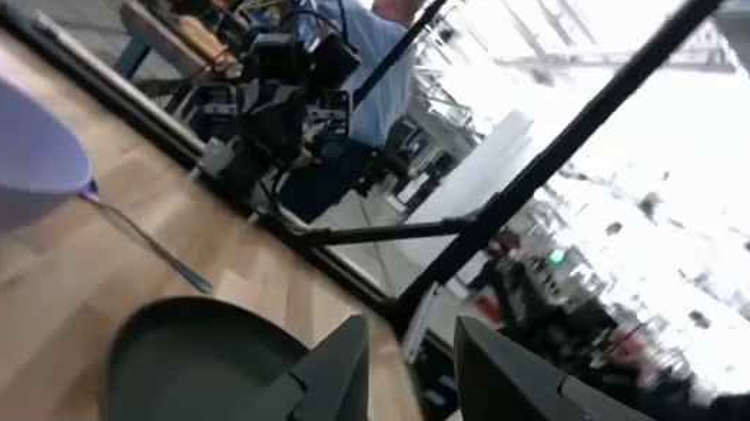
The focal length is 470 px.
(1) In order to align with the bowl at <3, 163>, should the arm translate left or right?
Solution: Left
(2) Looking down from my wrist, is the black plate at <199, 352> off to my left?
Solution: Yes
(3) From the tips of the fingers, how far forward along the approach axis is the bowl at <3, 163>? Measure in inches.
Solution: 9.8 inches
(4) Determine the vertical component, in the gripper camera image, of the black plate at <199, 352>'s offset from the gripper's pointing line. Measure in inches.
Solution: Down by 5.9 inches
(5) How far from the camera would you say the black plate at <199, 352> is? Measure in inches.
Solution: 15.1 inches
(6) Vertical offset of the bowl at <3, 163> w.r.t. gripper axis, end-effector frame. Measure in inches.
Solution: Up by 0.2 inches
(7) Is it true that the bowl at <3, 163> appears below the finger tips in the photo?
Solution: No
